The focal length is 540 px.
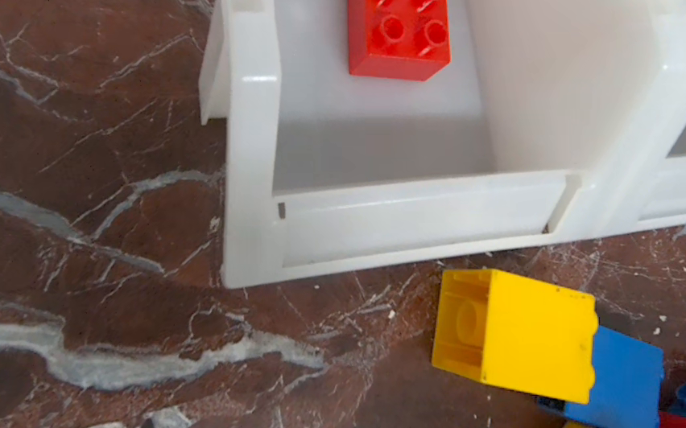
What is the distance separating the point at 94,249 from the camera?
0.546 ft

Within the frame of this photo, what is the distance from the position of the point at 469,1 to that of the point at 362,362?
5.35 inches

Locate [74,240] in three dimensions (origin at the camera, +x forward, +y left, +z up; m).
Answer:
(0.165, 0.083, -0.007)

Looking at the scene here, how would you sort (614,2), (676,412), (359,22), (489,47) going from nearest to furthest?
(614,2) → (359,22) → (489,47) → (676,412)

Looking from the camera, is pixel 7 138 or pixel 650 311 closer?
pixel 7 138

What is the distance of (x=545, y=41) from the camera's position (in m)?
0.179

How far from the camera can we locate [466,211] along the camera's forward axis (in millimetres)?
165

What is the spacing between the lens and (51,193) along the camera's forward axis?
164mm

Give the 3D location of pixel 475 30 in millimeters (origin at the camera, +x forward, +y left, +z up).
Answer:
(214, -52, 69)

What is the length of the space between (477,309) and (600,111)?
0.067m

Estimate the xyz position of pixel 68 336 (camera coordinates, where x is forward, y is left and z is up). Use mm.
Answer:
(162, 82, -34)

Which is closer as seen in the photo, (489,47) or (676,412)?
(489,47)

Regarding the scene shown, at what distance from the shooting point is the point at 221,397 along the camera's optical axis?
0.576 ft

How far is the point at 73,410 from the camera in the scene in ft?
0.530

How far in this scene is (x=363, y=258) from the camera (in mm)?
160

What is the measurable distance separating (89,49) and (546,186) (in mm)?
151

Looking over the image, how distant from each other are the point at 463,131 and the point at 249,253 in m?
0.106

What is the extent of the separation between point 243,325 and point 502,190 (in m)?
0.090

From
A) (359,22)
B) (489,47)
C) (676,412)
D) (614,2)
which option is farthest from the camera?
(676,412)

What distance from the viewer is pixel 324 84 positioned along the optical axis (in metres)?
0.194

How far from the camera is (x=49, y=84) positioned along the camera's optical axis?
0.544 ft

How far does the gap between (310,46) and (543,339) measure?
0.120 m

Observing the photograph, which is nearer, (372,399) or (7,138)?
(7,138)
